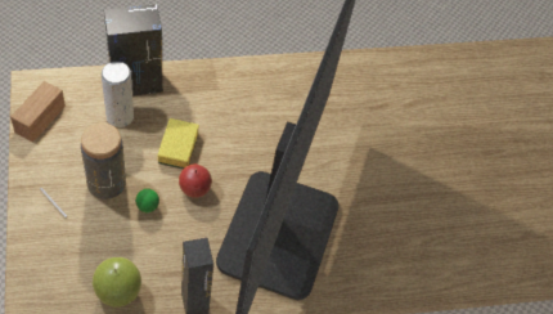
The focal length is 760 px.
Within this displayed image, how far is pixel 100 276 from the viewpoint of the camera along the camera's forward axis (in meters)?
1.188

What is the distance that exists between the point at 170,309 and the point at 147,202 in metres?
0.190

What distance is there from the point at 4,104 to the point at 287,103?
1.278 metres

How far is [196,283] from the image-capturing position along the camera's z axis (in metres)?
1.131

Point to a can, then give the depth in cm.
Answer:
(117, 94), 134.9 cm

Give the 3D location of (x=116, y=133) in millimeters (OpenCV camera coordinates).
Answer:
(-267, -40, 1254)

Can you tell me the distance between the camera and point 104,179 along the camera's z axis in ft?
4.212

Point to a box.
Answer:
(136, 45)

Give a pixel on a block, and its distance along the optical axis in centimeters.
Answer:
(37, 111), 137.1 centimeters

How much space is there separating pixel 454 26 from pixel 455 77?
51.36 inches

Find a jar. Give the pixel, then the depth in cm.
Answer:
(103, 161), 124.1 cm

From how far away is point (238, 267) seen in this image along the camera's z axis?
4.230 feet

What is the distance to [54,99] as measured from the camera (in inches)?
54.91

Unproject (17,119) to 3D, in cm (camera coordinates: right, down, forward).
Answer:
(-47.2, -6.9, 135.6)

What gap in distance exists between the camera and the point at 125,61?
1.392m

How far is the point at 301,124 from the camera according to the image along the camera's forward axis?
96.3cm

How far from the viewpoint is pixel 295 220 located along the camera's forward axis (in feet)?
4.441

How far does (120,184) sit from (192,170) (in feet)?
0.424
